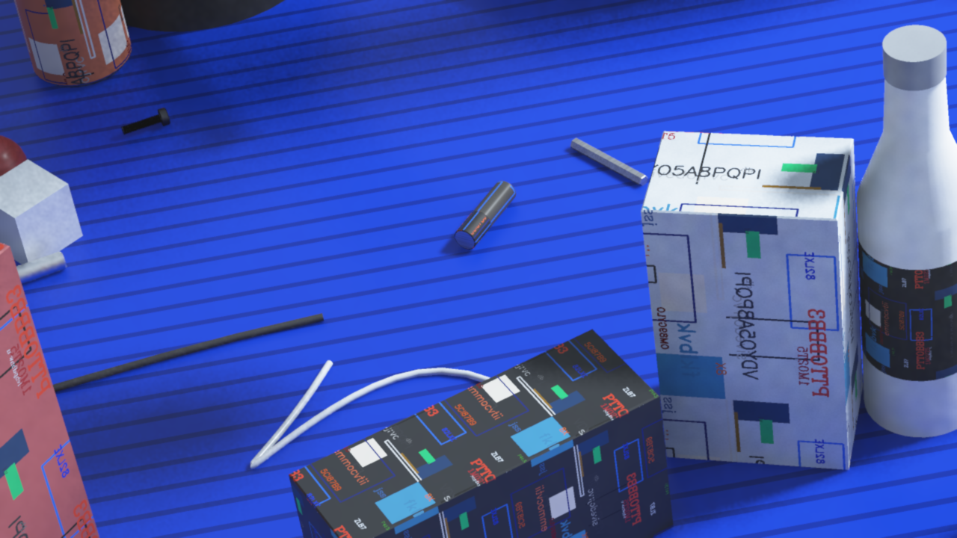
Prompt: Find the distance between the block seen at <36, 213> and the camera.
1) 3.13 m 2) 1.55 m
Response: 2) 1.55 m

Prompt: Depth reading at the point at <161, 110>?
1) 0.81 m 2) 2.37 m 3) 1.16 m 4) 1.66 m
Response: 4) 1.66 m

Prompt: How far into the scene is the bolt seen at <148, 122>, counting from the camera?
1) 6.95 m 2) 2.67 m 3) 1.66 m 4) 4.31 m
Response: 3) 1.66 m

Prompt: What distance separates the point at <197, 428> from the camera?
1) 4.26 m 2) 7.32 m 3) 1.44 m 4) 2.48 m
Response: 3) 1.44 m

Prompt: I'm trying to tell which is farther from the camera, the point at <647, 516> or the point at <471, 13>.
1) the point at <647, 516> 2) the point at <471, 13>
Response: 2) the point at <471, 13>

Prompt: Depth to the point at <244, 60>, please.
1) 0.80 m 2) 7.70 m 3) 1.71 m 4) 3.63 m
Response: 3) 1.71 m

